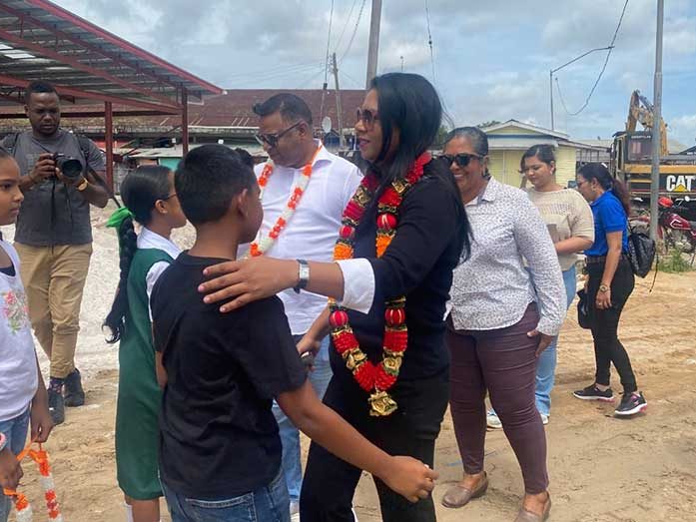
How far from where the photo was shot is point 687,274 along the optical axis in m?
11.7

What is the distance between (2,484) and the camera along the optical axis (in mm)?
2110

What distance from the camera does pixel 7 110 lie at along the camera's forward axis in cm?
1991

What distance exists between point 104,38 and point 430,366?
10.6 metres

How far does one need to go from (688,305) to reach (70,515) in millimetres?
8352

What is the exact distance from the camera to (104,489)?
3.74 metres

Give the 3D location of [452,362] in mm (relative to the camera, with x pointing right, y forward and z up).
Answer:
(554, 3491, -538)

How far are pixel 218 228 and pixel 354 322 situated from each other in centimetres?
64

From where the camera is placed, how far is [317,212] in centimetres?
322

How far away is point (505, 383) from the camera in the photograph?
327 cm

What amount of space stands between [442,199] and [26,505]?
5.67ft

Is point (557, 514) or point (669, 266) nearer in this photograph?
point (557, 514)

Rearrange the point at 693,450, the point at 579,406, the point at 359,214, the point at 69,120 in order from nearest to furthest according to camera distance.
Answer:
the point at 359,214, the point at 693,450, the point at 579,406, the point at 69,120

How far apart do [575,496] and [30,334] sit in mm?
2942

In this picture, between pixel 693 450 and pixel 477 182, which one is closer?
pixel 477 182

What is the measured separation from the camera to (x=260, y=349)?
5.37 feet

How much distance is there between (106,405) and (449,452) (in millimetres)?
2595

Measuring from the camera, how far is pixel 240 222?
1.80 metres

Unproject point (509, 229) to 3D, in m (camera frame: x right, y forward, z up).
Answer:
(0.80, 3.27, 0.16)

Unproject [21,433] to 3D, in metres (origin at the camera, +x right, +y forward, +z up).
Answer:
(-1.17, 2.35, -0.62)

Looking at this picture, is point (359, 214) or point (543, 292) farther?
point (543, 292)

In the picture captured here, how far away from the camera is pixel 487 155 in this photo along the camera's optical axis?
11.2 feet

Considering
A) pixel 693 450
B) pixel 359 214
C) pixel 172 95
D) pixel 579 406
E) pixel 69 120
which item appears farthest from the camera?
pixel 69 120
